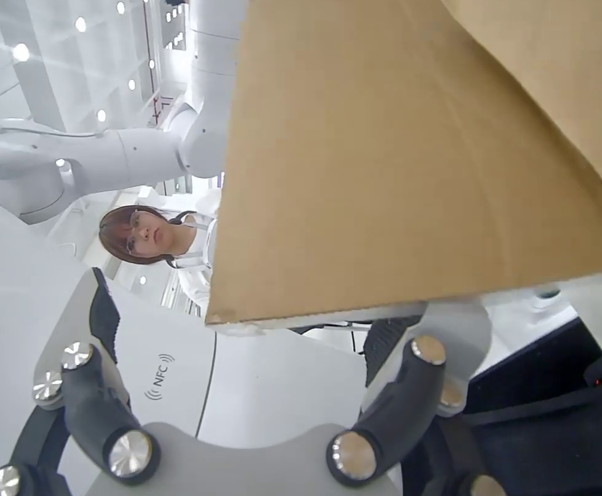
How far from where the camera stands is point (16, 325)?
180 millimetres

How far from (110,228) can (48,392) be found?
0.86 metres

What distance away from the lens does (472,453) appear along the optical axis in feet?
0.24

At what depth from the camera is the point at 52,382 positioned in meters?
0.07

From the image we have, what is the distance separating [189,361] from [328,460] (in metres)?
0.22

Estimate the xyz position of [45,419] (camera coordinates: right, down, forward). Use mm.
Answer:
(-64, 44, 62)

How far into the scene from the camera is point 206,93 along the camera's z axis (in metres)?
0.41

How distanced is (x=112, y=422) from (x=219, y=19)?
0.44m

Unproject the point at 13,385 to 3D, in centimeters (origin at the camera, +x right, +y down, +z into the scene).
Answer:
(-19.9, 9.7, 16.6)

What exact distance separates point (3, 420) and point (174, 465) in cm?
22.0

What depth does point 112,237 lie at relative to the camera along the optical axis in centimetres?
76.8

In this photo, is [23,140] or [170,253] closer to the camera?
[23,140]

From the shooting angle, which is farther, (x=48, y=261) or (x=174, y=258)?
(x=174, y=258)

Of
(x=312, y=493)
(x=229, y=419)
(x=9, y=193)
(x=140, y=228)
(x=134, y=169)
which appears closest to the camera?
(x=312, y=493)

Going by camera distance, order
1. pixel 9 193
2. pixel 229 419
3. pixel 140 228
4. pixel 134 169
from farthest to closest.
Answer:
pixel 140 228
pixel 134 169
pixel 9 193
pixel 229 419

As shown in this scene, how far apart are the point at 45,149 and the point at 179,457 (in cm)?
45.7

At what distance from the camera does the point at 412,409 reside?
66 millimetres

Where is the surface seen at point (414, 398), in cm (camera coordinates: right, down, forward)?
(2.5, 3.4, 6.8)

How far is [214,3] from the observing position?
34.2 centimetres

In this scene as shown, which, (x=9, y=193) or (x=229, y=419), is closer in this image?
(x=229, y=419)

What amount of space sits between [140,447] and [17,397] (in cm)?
21.3

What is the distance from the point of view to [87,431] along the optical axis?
0.175 feet

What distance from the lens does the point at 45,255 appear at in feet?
0.75
